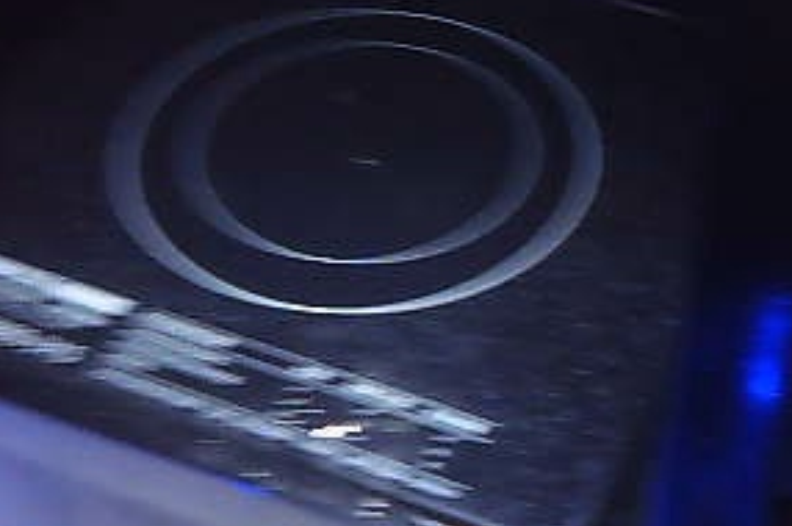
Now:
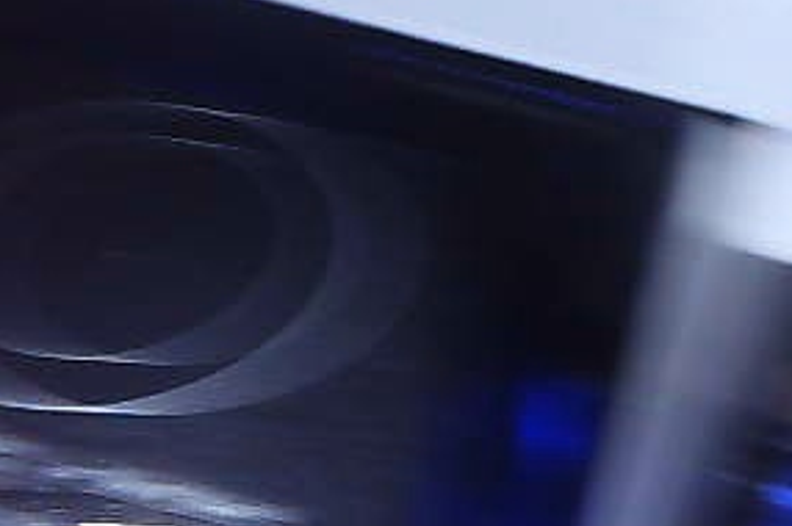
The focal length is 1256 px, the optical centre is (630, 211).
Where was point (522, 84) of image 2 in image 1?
out of view
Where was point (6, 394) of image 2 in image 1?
[254, 290]
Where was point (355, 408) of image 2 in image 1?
[597, 323]
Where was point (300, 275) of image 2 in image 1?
[543, 183]
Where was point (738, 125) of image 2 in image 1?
out of view
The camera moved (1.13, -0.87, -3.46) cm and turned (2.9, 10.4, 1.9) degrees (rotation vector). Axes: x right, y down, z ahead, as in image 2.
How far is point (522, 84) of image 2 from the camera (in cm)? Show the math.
In image 1: out of view, so can't triangulate
Depth ≈ 20.7 cm
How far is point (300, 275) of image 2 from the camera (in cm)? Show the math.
In image 1: (543, 183)
Lens distortion: small
With the camera's turn undone = (543, 183) rotated by (-2.9, -10.4, -1.9) degrees = (308, 254)
Shift in y = 254 - 275 = -21 px
Pixels from centre = 254 - 211 = 43 px
Depth = (focal length · move down - pixels from centre · move ahead) / shift = (1256 · (-0.87) - 43 · (-3.46)) / (-21) = (-1092.72 - (-148.78)) / (-21) = -943.94 / (-21) = 44.9 cm
